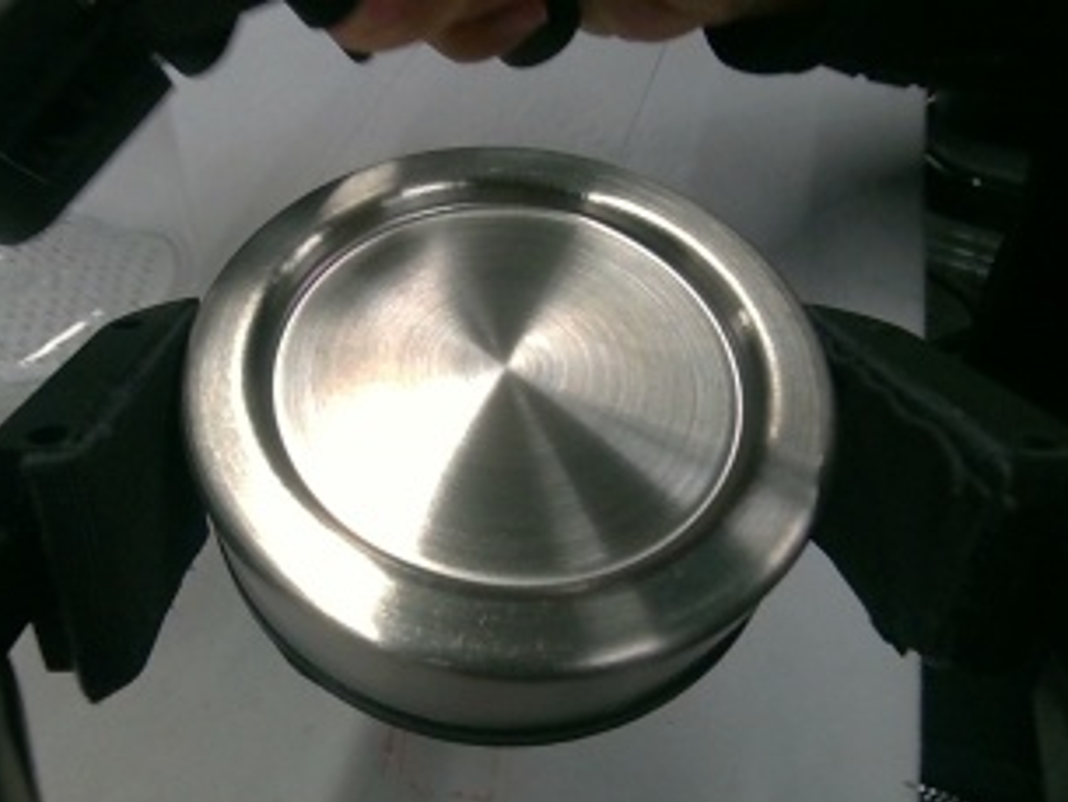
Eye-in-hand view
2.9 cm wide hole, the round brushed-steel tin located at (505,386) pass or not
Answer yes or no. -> No.
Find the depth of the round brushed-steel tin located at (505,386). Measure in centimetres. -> 8.7
